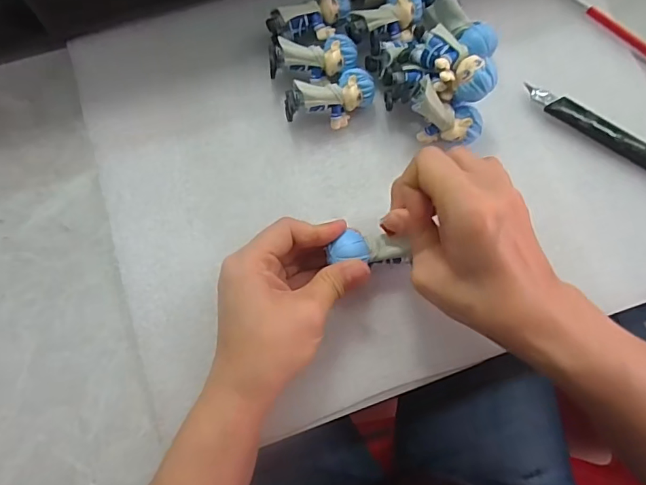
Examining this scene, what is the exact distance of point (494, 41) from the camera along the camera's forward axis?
1.085ft

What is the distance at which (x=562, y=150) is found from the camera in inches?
13.11

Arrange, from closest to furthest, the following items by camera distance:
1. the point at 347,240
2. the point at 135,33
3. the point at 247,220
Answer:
the point at 347,240 → the point at 247,220 → the point at 135,33

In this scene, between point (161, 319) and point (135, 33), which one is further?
point (135, 33)

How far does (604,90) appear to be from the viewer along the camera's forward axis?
0.35m

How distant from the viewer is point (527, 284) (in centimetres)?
23.2

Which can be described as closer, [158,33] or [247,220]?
[247,220]

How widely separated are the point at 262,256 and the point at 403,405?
36.0 cm

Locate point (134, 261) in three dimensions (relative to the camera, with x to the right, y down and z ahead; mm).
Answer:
(-123, 12, 296)

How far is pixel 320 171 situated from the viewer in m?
0.33

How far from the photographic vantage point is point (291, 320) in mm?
241

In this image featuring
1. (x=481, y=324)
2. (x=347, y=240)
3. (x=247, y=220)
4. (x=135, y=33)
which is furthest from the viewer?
(x=135, y=33)

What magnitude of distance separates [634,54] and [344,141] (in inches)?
9.21

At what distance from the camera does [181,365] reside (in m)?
0.29

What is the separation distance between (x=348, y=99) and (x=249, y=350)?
0.600 feet

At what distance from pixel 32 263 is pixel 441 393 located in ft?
1.35

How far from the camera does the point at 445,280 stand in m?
0.24

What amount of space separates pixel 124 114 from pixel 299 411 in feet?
0.79

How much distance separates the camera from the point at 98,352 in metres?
0.29

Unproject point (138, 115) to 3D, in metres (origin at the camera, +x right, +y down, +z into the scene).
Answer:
(-0.133, -0.092, 0.329)

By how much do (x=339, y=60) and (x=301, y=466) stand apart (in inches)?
14.75

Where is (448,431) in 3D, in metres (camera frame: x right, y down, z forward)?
(0.132, 0.200, 0.495)

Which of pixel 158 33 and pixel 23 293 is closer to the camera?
pixel 23 293
